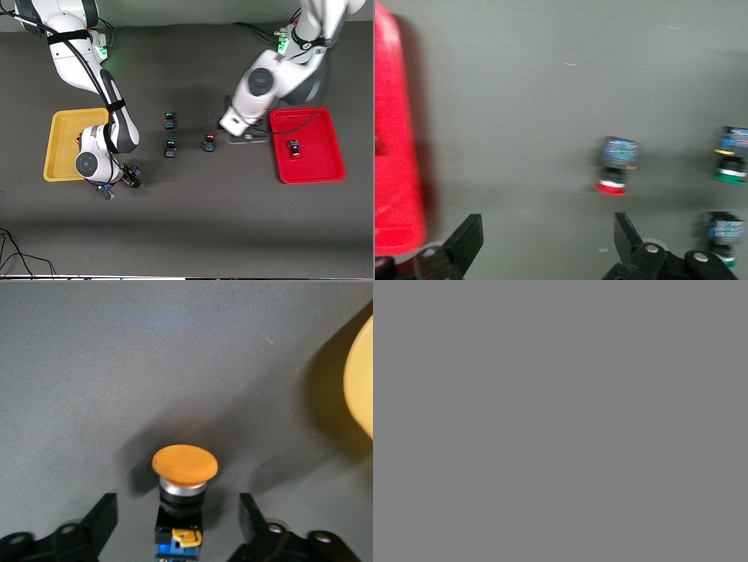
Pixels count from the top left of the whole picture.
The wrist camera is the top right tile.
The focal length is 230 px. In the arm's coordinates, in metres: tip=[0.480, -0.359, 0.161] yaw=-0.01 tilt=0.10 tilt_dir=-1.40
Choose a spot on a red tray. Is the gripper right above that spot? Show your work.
Red tray: pixel (395, 145)
Going straight down, the gripper lands at: (554, 164)
Gap right in the picture ≈ -0.221 m
Gap up in the picture ≈ 0.033 m
Picture right, in the arm's axes = (cos(yaw), sin(yaw)) = (cos(-0.01), sin(-0.01)) = (1.000, -0.010)
Picture up, in the arm's axes = (-sin(yaw), cos(yaw)) = (0.010, 1.000)
Move = gap right × picture right + gap up × picture up = -0.221 × (1.000, -0.010) + 0.033 × (0.010, 1.000) = (-0.221, 0.035) m
Target = tip + move = (0.480, -0.359) + (-0.221, 0.035) = (0.259, -0.324) m
Length of the move = √((-0.221)² + 0.035²) = 0.224 m
Lined up (within 0.02 m)? 0.224 ≥ 0.02, so no
